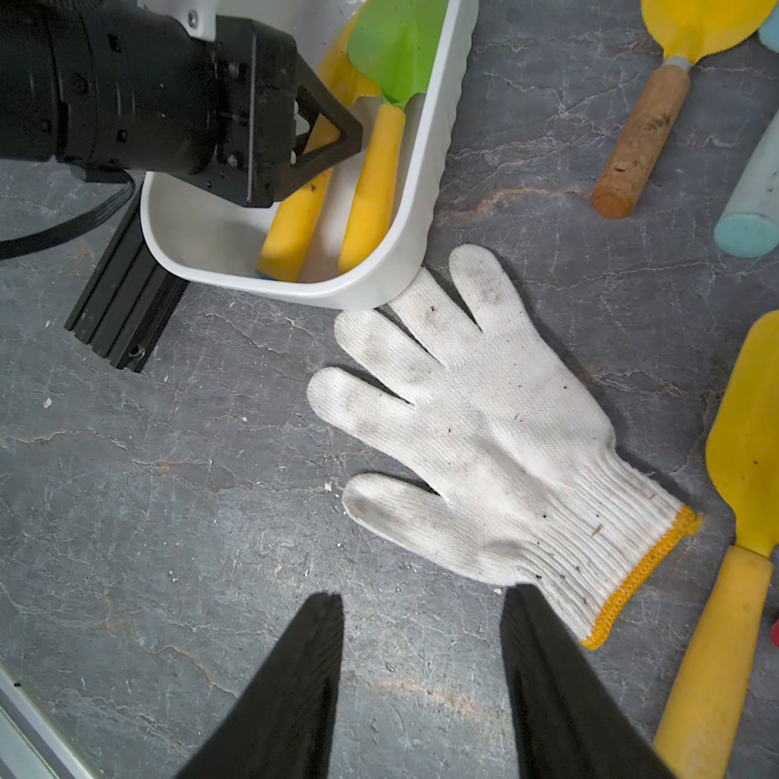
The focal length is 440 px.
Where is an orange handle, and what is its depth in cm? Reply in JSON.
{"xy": [620, 185], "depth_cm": 21.7}
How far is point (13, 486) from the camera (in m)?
0.33
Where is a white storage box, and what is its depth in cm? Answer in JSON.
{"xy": [204, 236], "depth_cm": 28.2}
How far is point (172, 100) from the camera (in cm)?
17.6
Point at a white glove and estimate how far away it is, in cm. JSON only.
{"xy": [542, 512], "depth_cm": 22.1}
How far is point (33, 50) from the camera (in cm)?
14.1
